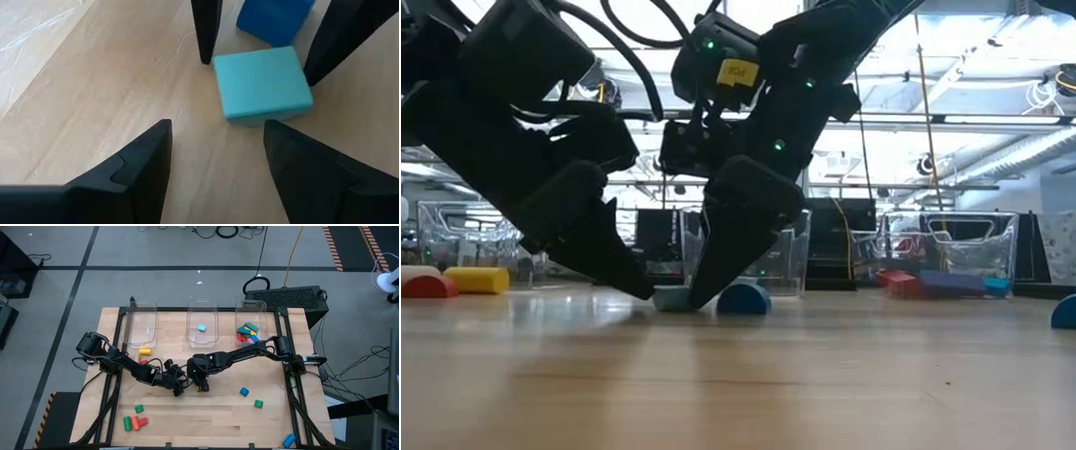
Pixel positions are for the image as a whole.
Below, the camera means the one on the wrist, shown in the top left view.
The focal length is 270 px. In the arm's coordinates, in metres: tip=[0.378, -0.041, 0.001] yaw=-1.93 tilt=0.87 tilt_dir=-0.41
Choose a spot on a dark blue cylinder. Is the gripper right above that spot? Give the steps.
Dark blue cylinder: at (277, 6)
Where the gripper would land: (214, 140)
Error right in the picture: about 0.029 m
Error up in the picture: about 0.058 m
Picture right, in the arm's axes = (cos(yaw), sin(yaw)) = (cos(-1.93), sin(-1.93)) = (-0.352, -0.936)
Picture up, in the arm's axes = (-sin(yaw), cos(yaw)) = (0.936, -0.352)
Move = error right * picture right + error up * picture up = 0.029 * (-0.352, -0.936) + 0.058 * (0.936, -0.352) = (0.044, -0.048) m
Goal = tip + move = (0.378, -0.041) + (0.044, -0.048) = (0.422, -0.089) m
Length of the move = sqrt(0.044^2 + (-0.048)^2) = 0.065 m
Lined up (within 0.02 m)? 0.065 >= 0.02, so no
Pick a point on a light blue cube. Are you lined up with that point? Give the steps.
Light blue cube: at (263, 84)
Where the gripper would land: (214, 140)
Error right in the picture: about 0.019 m
Error up in the picture: about 0.019 m
Picture right, in the arm's axes = (cos(yaw), sin(yaw)) = (cos(-1.93), sin(-1.93)) = (-0.352, -0.936)
Picture up, in the arm's axes = (-sin(yaw), cos(yaw)) = (0.936, -0.352)
Move = error right * picture right + error up * picture up = 0.019 * (-0.352, -0.936) + 0.019 * (0.936, -0.352) = (0.011, -0.024) m
Goal = tip + move = (0.378, -0.041) + (0.011, -0.024) = (0.389, -0.065) m
Length of the move = sqrt(0.011^2 + (-0.024)^2) = 0.026 m
Lined up (within 0.02 m)? 0.026 >= 0.02, so no
